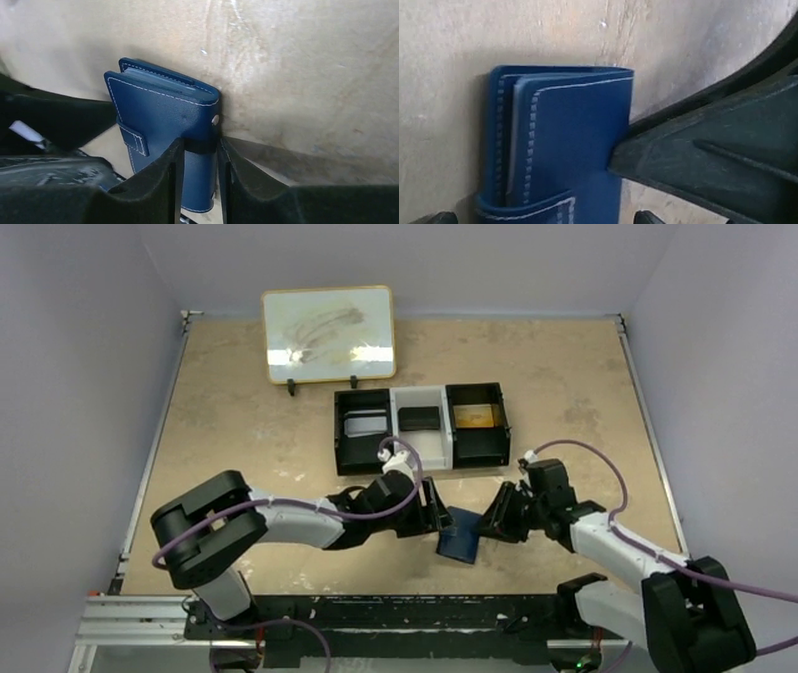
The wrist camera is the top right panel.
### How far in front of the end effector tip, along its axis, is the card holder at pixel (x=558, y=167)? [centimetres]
2.1 centimetres

